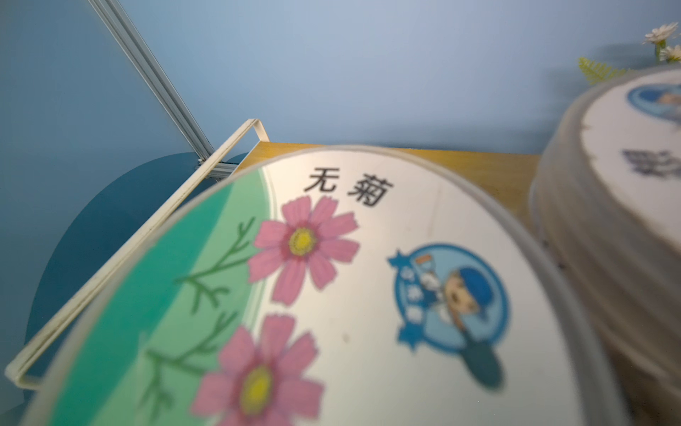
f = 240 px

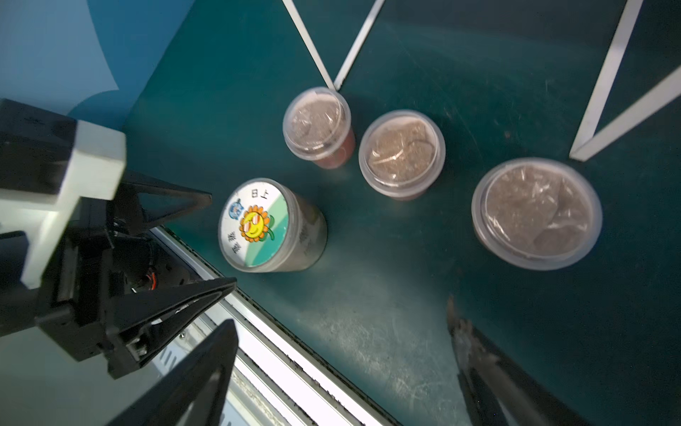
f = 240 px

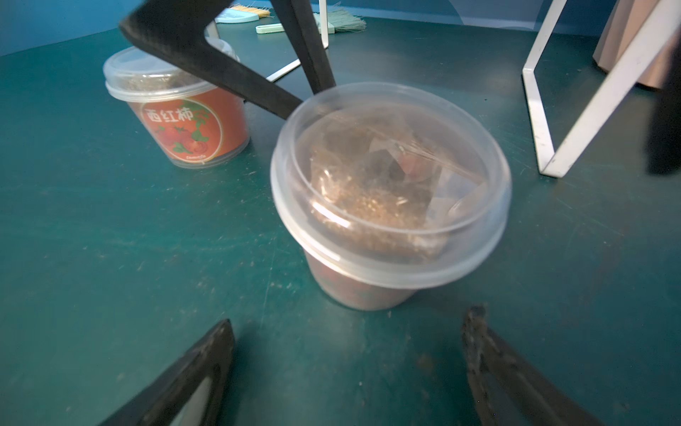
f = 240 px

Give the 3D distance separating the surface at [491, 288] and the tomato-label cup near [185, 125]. Approx. 20.2 cm
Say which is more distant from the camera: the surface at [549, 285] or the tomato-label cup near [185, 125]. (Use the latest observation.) The tomato-label cup near [185, 125]
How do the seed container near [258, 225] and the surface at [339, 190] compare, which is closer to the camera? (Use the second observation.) The seed container near [258, 225]
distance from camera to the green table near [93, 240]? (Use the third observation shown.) Approx. 14.3 cm
